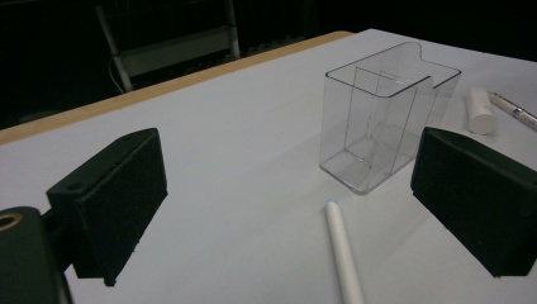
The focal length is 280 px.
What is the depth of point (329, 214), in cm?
23.1
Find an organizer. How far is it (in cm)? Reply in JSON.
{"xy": [413, 91], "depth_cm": 21.3}
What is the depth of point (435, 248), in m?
0.211
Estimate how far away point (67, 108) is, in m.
1.803
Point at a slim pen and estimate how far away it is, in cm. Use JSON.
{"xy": [519, 113], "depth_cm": 33.3}
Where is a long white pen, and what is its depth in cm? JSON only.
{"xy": [350, 283], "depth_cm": 18.5}
